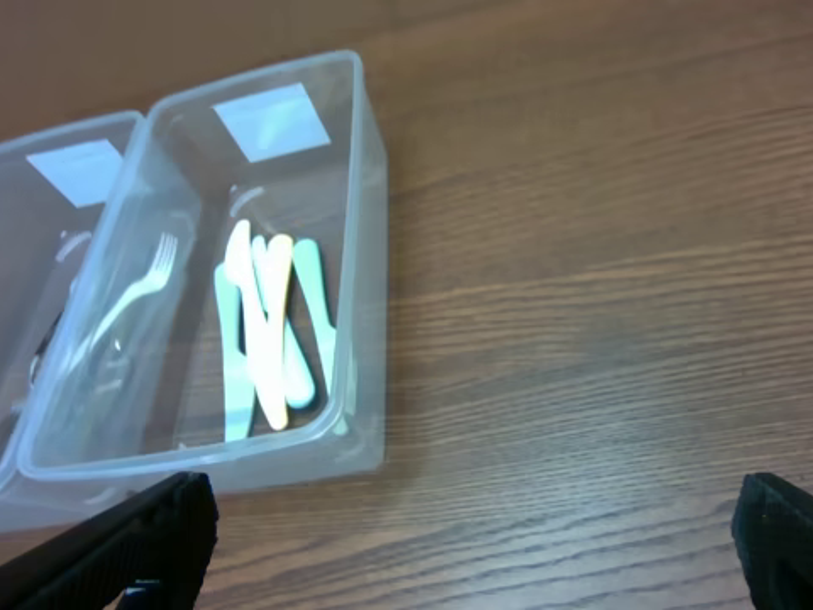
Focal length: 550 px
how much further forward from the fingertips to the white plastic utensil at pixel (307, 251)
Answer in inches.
The white plastic utensil at pixel (307, 251): 13.8 inches.

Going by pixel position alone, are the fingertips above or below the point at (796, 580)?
In the photo, the fingertips are above the point at (796, 580).

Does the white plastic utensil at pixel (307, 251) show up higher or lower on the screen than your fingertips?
In the photo, the white plastic utensil at pixel (307, 251) appears higher than the fingertips.

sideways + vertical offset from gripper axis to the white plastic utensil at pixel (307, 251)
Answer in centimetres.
It's 13.2 centimetres left and 7.7 centimetres down.

